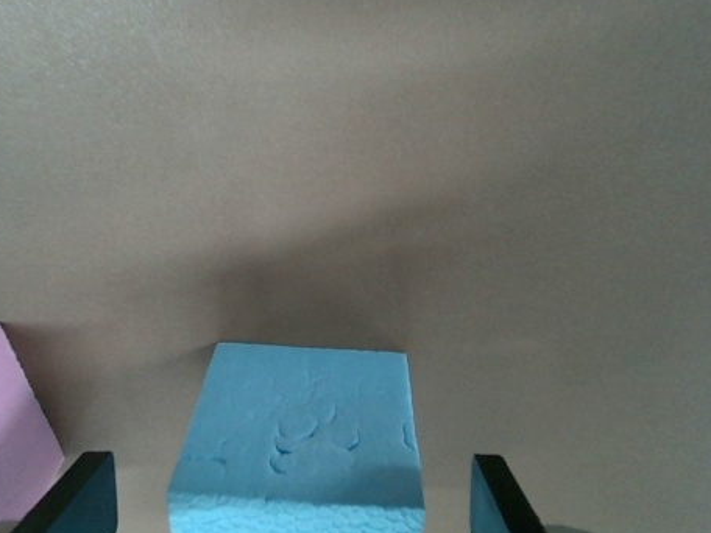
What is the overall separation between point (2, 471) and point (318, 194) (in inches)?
5.01

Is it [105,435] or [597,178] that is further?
[105,435]

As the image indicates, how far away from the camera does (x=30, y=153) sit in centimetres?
16.0

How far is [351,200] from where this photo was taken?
0.17 meters

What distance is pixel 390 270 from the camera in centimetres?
17.7

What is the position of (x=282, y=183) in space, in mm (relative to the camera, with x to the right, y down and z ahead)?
(-20, -23, 164)

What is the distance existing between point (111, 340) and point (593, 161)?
5.96 inches

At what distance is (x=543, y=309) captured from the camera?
183 millimetres

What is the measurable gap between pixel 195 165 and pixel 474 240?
0.263 feet

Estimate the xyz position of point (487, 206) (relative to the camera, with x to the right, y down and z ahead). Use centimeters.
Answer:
(3.6, -1.7, 16.7)

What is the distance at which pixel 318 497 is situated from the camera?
138 millimetres

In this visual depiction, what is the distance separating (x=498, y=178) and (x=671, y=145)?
0.04 m

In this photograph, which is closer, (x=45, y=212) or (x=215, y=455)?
(x=215, y=455)

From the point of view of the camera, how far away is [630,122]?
157 mm

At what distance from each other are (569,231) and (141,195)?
0.394 ft

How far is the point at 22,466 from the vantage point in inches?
7.37

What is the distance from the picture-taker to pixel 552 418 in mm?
203

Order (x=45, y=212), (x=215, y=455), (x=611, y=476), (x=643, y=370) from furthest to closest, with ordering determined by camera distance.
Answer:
(x=611, y=476) → (x=643, y=370) → (x=45, y=212) → (x=215, y=455)

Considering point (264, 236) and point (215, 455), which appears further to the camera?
point (264, 236)

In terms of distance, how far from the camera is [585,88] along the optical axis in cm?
15.3

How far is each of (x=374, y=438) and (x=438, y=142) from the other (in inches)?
3.10

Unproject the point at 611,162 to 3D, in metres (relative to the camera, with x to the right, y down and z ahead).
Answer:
(0.068, -0.027, 0.162)

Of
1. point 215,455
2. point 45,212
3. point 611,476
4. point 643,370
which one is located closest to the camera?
point 215,455
